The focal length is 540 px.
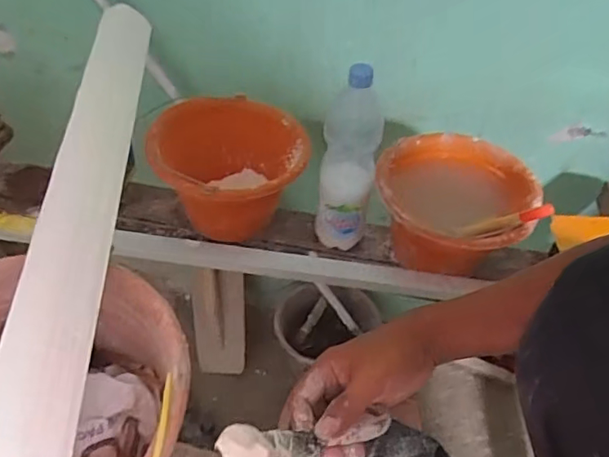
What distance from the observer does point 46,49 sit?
1.22 m

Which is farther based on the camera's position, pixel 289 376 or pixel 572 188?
pixel 289 376

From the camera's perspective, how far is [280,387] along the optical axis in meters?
1.53

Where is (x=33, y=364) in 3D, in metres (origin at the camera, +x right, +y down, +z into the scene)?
(-0.203, 0.102, 0.409)

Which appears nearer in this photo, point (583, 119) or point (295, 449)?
point (295, 449)

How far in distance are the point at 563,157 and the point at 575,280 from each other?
102.8cm

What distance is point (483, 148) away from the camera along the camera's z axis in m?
0.94

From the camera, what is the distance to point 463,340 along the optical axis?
1.566 feet

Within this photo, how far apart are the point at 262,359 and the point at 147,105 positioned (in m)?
0.79

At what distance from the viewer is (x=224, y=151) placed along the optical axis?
104.6 centimetres

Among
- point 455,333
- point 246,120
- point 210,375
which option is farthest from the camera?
point 210,375

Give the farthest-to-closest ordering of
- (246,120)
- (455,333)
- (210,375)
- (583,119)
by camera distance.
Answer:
(210,375), (583,119), (246,120), (455,333)

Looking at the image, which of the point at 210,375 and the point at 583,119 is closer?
the point at 583,119

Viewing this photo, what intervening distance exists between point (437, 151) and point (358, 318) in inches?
27.57

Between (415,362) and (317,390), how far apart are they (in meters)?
0.09

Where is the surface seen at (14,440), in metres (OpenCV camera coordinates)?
(-0.198, 0.145, 0.371)

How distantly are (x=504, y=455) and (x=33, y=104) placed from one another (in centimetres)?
151.2

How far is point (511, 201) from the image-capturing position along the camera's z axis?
33.87 inches

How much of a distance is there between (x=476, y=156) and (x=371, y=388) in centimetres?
60.0

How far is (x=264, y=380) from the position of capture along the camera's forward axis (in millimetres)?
1541

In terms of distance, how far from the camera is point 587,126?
111.3cm

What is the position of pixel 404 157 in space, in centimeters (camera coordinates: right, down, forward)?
(16.7, -11.8, 91.1)

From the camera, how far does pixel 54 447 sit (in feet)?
1.24
